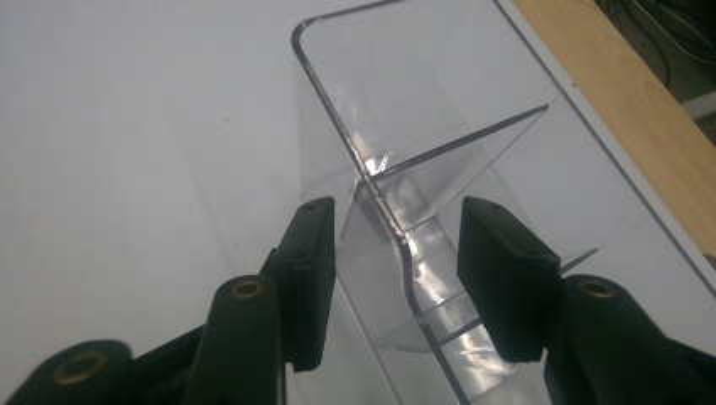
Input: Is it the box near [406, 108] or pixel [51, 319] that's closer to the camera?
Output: pixel [51, 319]
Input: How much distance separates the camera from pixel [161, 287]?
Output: 161 mm
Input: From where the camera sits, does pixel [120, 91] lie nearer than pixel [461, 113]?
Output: yes
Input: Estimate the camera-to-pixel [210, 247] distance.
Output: 170 mm
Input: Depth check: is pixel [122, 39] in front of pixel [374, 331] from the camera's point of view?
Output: no
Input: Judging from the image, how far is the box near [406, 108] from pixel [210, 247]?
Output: 132 mm
